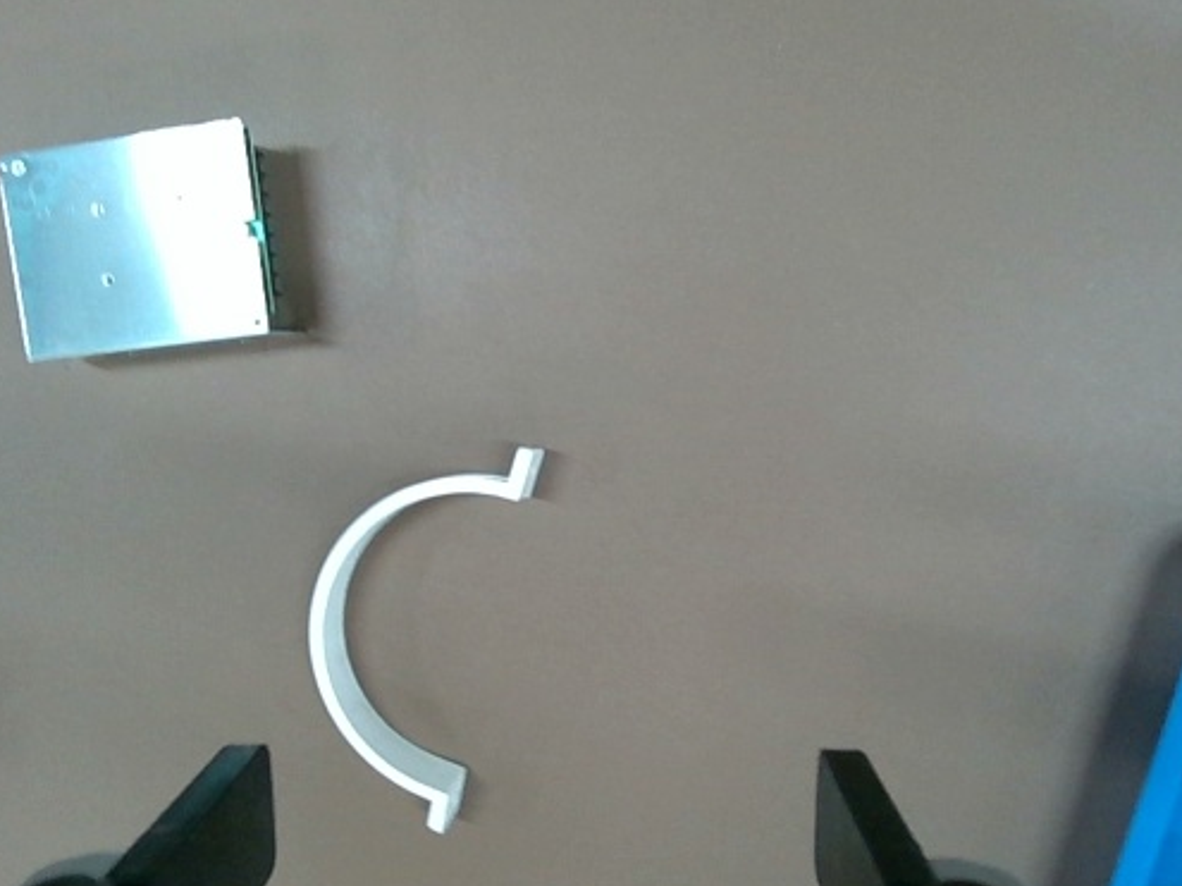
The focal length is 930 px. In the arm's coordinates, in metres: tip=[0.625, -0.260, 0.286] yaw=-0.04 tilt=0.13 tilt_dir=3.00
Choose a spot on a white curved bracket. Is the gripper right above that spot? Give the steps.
White curved bracket: pixel (407, 763)
Where the gripper would land: (660, 531)
Error right in the picture ≈ -0.128 m
Error up in the picture ≈ -0.118 m
Picture right, in the arm's axes = (cos(yaw), sin(yaw)) = (cos(-0.04), sin(-0.04)) = (0.999, -0.040)
Picture up, in the arm's axes = (-sin(yaw), cos(yaw)) = (0.040, 0.999)
Move = error right × picture right + error up × picture up = -0.128 × (0.999, -0.040) + (-0.118) × (0.040, 0.999) = (-0.133, -0.113) m
Goal = tip + move = (0.625, -0.260) + (-0.133, -0.113) = (0.492, -0.373) m
Length of the move = √((-0.133)² + (-0.113)²) = 0.175 m
Lined up (within 0.02 m)? 0.175 ≥ 0.02, so no
